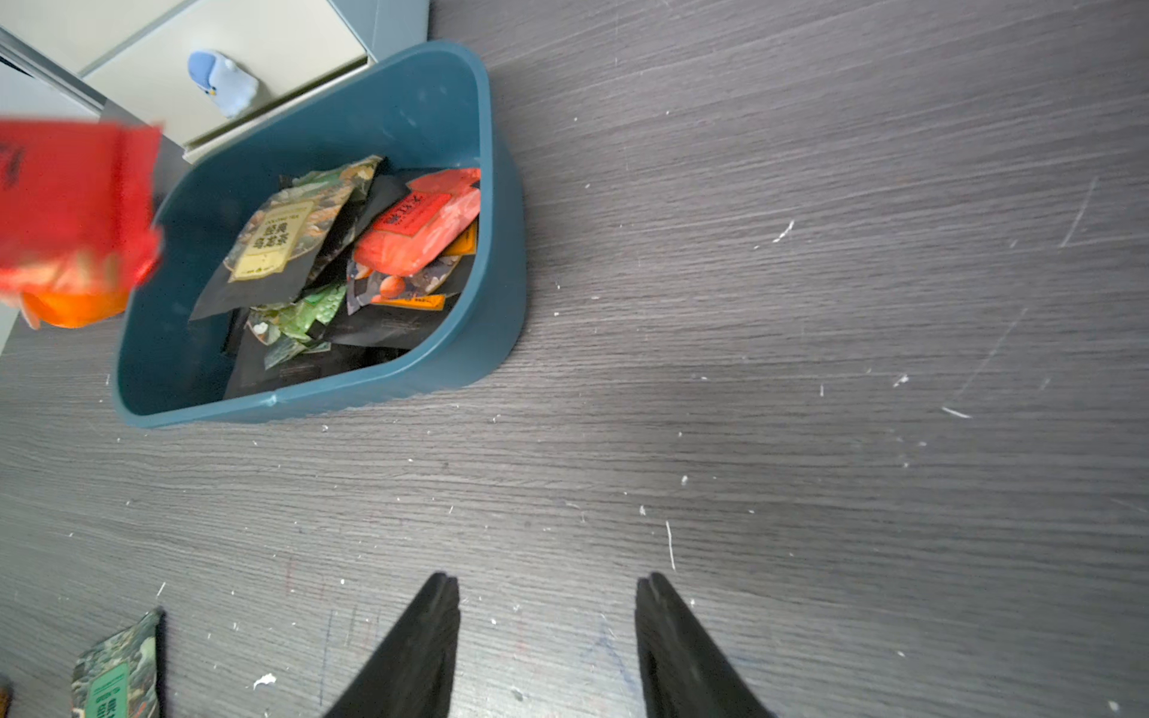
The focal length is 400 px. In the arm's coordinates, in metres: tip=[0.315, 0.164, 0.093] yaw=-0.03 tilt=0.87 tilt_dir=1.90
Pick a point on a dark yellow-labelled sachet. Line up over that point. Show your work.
Dark yellow-labelled sachet: pixel (273, 239)
Spot straight below the gripper: (636, 557)
Error right in the picture ≈ -0.166 m
Error up in the picture ≈ 0.141 m
Picture right, in the arm's axes = (cos(yaw), sin(yaw)) = (cos(-0.03), sin(-0.03)) = (1.000, -0.030)
Picture up, in the arm's axes = (-sin(yaw), cos(yaw)) = (0.030, 1.000)
Move = error right × picture right + error up × picture up = -0.166 × (1.000, -0.030) + 0.141 × (0.030, 1.000) = (-0.162, 0.146) m
New position = tip + move = (0.315, 0.164) + (-0.162, 0.146) = (0.153, 0.310) m
Length of the move = √((-0.162)² + 0.146²) = 0.218 m
Lined up before moving (within 0.02 m)? 0.218 ≥ 0.02, so no
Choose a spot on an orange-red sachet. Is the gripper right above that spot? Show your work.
Orange-red sachet: pixel (416, 233)
Spot straight below the gripper: (636, 557)
Error right in the picture ≈ -0.086 m
Error up in the picture ≈ 0.134 m
Picture right, in the arm's axes = (cos(yaw), sin(yaw)) = (cos(-0.03), sin(-0.03)) = (1.000, -0.030)
Picture up, in the arm's axes = (-sin(yaw), cos(yaw)) = (0.030, 1.000)
Move = error right × picture right + error up × picture up = -0.086 × (1.000, -0.030) + 0.134 × (0.030, 1.000) = (-0.082, 0.137) m
New position = tip + move = (0.315, 0.164) + (-0.082, 0.137) = (0.233, 0.301) m
Length of the move = √((-0.082)² + 0.137²) = 0.160 m
Lined up (within 0.02 m)? 0.160 ≥ 0.02, so no
